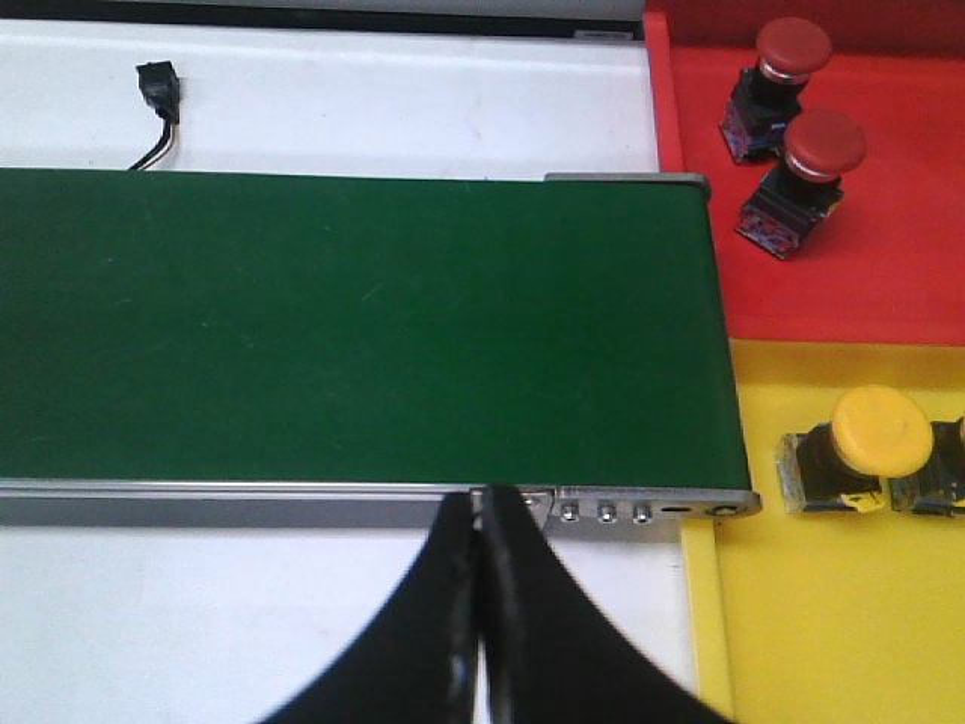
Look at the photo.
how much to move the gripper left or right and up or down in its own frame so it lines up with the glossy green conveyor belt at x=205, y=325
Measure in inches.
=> left by 4.7, down by 1.3
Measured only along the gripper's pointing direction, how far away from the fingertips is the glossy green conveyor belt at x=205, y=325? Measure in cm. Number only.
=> 19.9
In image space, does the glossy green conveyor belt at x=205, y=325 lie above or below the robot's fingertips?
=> above
